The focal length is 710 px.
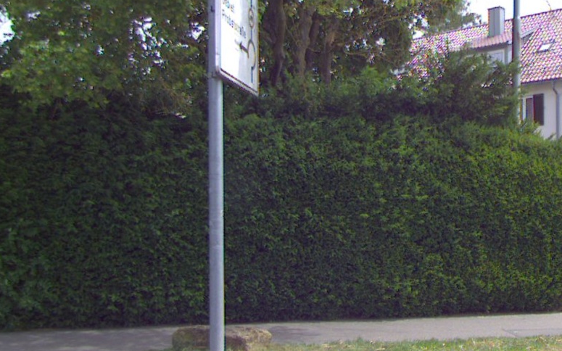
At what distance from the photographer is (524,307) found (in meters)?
11.8

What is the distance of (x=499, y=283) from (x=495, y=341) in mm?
3318

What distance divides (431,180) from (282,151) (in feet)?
8.29

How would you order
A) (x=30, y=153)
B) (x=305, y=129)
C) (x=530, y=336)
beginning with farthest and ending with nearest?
1. (x=305, y=129)
2. (x=30, y=153)
3. (x=530, y=336)

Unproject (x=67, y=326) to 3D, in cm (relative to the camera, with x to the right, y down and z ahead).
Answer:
(-304, 210, 1067)

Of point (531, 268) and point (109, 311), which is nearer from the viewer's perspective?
point (109, 311)

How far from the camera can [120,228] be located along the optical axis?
11.1 m

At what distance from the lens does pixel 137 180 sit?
36.4 ft

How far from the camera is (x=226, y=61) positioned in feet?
26.5

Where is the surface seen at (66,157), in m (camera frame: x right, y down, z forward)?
(-3.12, -0.23, 11.06)

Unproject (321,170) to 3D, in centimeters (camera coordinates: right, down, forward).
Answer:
(68, -7, 1158)

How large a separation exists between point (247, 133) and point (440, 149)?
3251 millimetres

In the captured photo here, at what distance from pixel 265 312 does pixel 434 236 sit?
10.1 ft

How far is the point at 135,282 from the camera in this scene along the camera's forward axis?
11048 mm

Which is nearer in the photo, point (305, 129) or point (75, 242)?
point (75, 242)

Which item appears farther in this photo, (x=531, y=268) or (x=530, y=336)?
(x=531, y=268)

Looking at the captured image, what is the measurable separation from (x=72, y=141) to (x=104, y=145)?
0.47 meters

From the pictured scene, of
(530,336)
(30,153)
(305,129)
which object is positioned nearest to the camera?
(530,336)

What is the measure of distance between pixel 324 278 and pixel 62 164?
4270 mm

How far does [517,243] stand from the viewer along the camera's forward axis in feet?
39.2

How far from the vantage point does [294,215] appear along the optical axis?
37.8 ft

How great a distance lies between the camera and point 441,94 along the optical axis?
12.5 metres

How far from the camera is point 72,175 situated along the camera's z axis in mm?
11028
